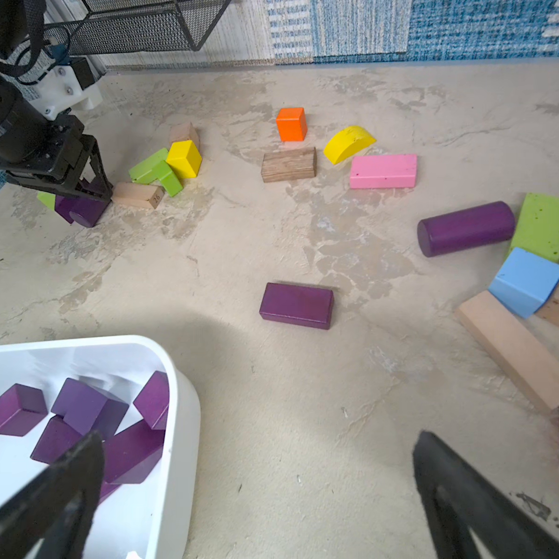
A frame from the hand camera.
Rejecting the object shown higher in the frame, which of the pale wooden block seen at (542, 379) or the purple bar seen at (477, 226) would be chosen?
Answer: the pale wooden block
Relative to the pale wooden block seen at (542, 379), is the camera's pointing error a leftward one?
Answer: yes
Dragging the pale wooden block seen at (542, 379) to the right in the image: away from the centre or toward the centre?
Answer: away from the centre
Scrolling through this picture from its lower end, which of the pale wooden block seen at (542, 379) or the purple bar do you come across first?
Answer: the pale wooden block
